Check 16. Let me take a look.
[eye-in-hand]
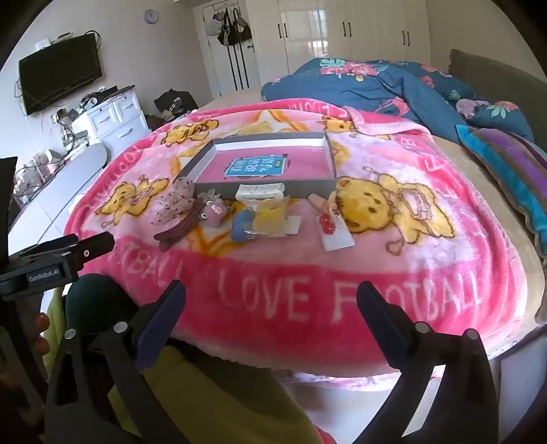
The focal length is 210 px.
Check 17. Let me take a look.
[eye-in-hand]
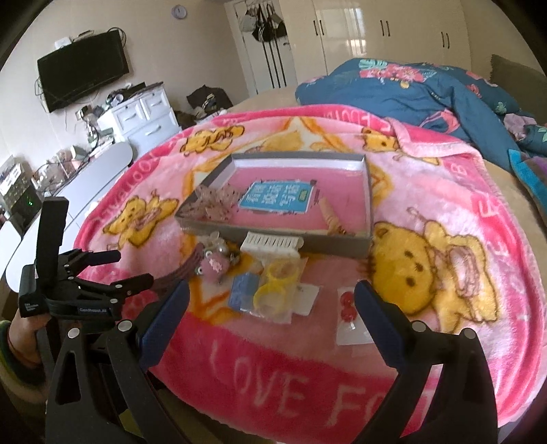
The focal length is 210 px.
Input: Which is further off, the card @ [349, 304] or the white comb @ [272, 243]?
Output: the white comb
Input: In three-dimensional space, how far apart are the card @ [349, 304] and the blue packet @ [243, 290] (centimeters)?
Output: ~11.5 centimetres
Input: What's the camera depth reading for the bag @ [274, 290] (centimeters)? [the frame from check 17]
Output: ~21.5 centimetres
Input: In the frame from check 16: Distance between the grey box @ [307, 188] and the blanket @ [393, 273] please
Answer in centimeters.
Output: ~18.9 centimetres
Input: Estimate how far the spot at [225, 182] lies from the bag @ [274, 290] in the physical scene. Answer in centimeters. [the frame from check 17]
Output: ~30.4 centimetres
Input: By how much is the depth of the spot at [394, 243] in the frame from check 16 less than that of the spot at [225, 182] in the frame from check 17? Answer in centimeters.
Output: 19.7 centimetres
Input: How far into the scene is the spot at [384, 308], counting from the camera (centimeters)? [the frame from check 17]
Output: ~8.0 centimetres
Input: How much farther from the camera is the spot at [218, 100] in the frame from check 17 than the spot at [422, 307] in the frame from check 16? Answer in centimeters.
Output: 178.0 centimetres
